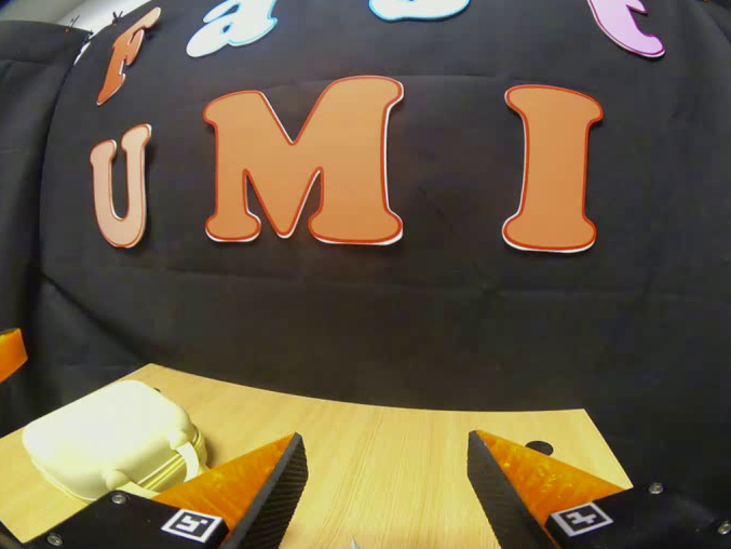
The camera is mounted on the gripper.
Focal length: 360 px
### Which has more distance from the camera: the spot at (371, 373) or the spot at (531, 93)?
the spot at (371, 373)

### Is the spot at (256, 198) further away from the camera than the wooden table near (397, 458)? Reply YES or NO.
YES

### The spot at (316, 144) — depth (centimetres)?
roughly 52.5 cm

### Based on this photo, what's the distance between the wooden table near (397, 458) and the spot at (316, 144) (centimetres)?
roughly 59.7 cm

